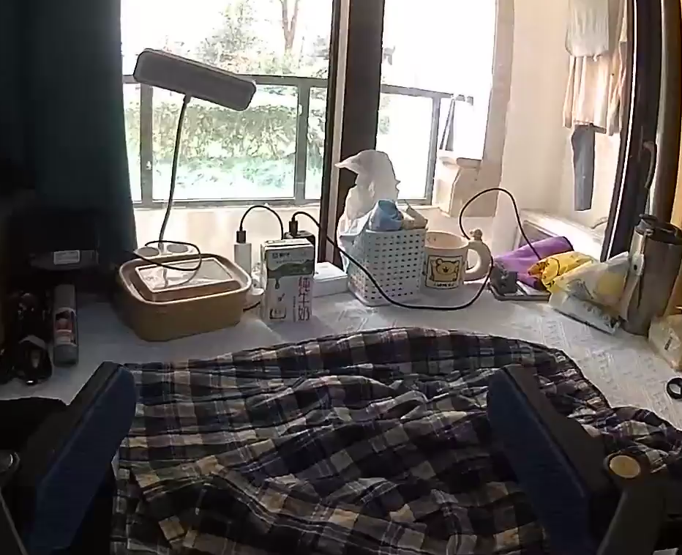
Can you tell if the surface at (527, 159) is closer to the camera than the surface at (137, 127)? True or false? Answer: false
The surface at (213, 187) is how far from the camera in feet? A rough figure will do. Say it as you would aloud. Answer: seven feet
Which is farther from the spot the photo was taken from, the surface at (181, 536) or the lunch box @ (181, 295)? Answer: the lunch box @ (181, 295)
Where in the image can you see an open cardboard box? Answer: no open cardboard box in this image
